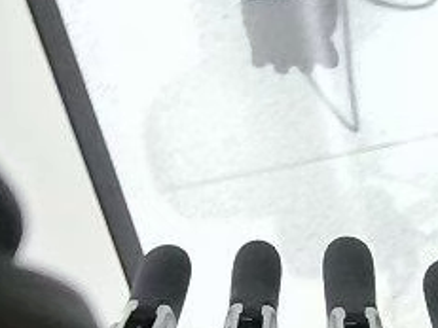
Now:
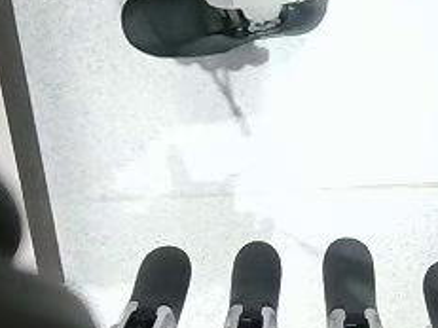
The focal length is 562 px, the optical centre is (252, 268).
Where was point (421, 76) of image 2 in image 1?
out of view
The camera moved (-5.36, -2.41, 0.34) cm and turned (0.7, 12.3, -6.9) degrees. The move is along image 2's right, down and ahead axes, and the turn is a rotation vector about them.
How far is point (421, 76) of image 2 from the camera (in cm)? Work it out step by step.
Same point in image 1: out of view, so can't triangulate
Depth by eye ≈ 52.3 cm
